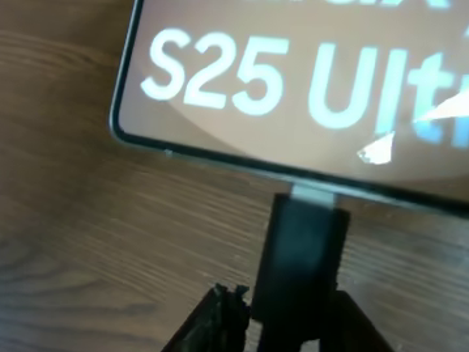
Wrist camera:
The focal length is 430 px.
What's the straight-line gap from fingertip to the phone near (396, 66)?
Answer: 0.061m
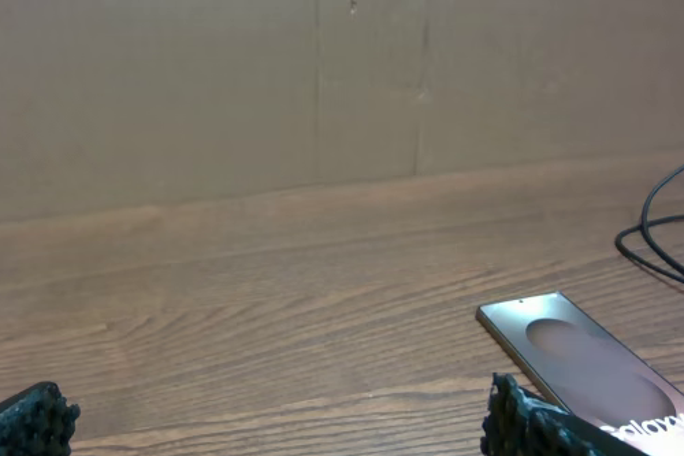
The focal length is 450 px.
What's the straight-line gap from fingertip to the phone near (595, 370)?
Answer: 0.311m
